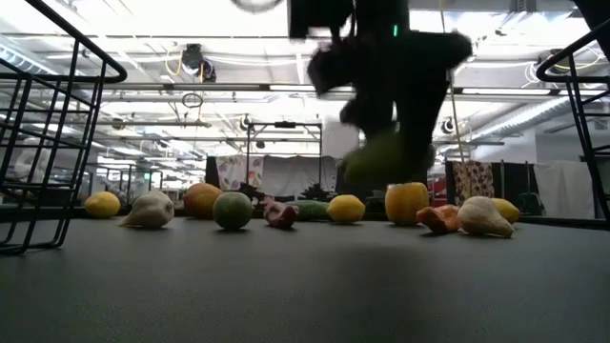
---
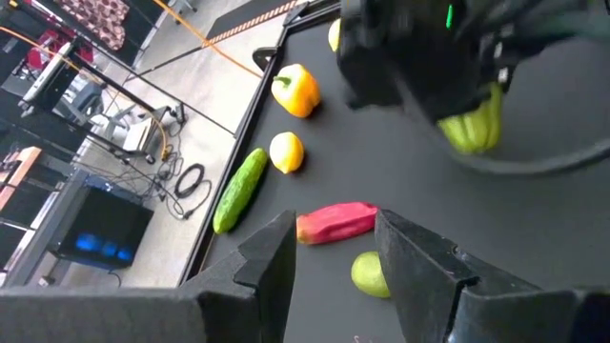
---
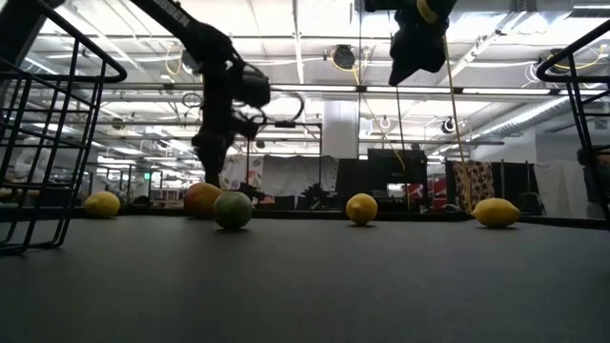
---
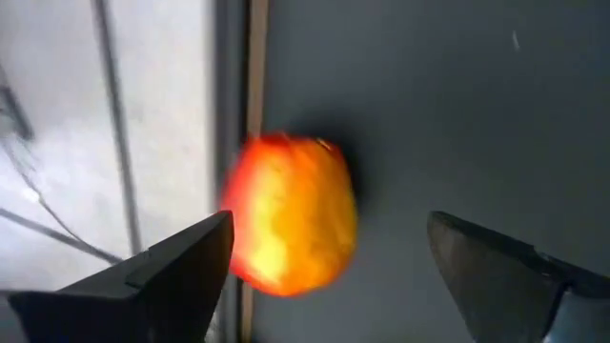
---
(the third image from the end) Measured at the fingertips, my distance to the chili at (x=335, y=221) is 28 centimetres.
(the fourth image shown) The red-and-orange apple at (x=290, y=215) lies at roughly 14 centimetres from the camera.
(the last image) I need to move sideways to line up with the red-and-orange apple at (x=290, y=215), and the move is 2 centimetres left.
